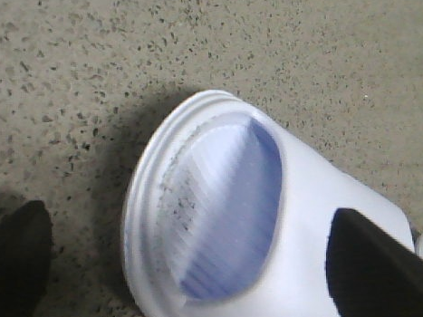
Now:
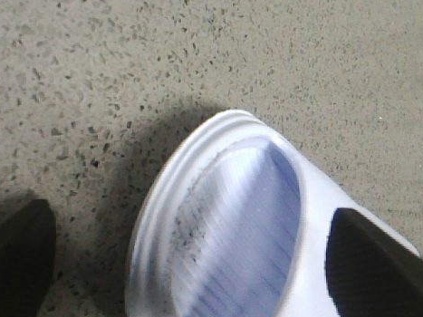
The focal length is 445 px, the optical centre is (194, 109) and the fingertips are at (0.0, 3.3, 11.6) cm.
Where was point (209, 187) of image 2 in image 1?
[194, 161]
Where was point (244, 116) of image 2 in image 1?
[223, 95]
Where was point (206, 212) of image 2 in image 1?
[194, 184]
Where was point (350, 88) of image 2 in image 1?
[333, 68]
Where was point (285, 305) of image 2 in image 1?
[272, 262]
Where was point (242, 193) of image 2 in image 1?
[228, 167]
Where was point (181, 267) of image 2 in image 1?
[173, 234]
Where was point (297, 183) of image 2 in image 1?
[279, 153]
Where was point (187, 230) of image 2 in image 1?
[176, 200]
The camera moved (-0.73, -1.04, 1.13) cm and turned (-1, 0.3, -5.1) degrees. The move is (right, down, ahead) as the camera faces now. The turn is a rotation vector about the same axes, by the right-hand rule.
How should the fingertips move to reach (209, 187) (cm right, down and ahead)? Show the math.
In image 1: (194, 161)
Lens distortion: small
Corrected for the turn = (194, 161) rotated by (1, -0.3, 5.1) degrees = (187, 153)
Shift in y = 153 - 187 = -34 px
Pixels from centre = 153 - 109 = 44 px
Depth = (focal length * move down - pixels from centre * move ahead) / shift = (445 * (-1.04) - 44 * 1.13) / (-34) = (-462.8 - 49.72) / (-34) = -512.52 / (-34) = 15.1 cm
Right of the camera = (x - centre x) * depth / focal length = (209 - 194) * 15.1 / 445 = 0.5 cm
Down from the camera = (y - centre y) * depth / focal length = (187 - 109) * 15.1 / 445 = 2.6 cm
Offset = (right, down, depth) - fingertips = (0.5, 2.6, 15.1) - (0.0, 3.3, 11.6) = (0.5, -0.7, 3.5) cm
Between the fingers? no
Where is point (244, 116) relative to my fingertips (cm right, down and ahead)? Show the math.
In image 1: (223, 95)
Lens distortion: small
Corrected for the turn = (223, 95) rotated by (1, -0.3, 5.1) degrees = (222, 90)
Shift in y = 90 - 116 = -26 px
Pixels from centre = 90 - 109 = -19 px
Depth = (focal length * move down - pixels from centre * move ahead) / shift = (445 * (-1.04) - (-19) * 1.13) / (-26) = (-462.8 - (-21.47)) / (-26) = -441.33 / (-26) = 17.0 cm
Right of the camera = (x - centre x) * depth / focal length = (244 - 194) * 17.0 / 445 = 1.9 cm
Down from the camera = (y - centre y) * depth / focal length = (116 - 109) * 17.0 / 445 = 0.3 cm
Offset = (right, down, depth) - fingertips = (1.9, 0.3, 17.0) - (0.0, 3.3, 11.6) = (1.9, -3.0, 5.4) cm
Between the fingers? no
